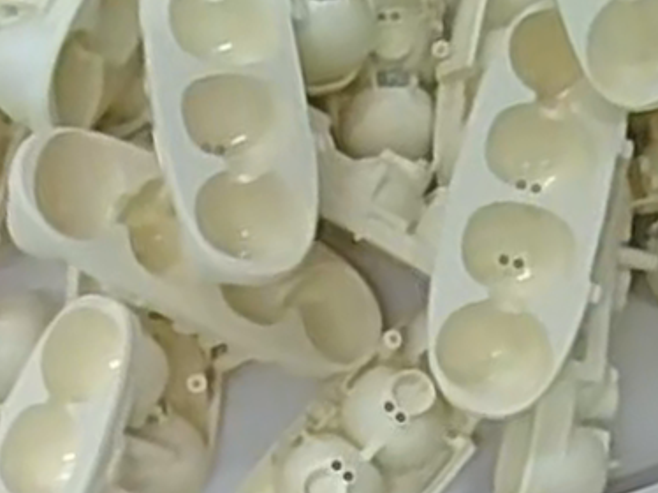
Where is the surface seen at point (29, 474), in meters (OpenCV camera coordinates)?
(-0.045, 0.034, 0.196)

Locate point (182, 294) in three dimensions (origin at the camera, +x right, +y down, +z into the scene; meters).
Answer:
(-0.022, 0.007, 0.199)

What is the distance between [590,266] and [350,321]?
45 mm

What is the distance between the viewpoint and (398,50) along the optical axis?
234 mm

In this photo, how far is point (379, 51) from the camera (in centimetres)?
23.3

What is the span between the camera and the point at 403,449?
0.699 feet

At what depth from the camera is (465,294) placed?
0.648ft

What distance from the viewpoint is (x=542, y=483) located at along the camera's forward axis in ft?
0.66

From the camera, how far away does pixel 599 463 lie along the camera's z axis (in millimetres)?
208

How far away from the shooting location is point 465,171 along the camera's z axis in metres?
0.20

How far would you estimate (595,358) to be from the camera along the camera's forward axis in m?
0.20

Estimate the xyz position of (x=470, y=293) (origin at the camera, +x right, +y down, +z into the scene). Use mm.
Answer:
(21, 7, 197)

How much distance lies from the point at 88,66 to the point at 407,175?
53 millimetres

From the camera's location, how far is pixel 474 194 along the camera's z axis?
20.2 cm
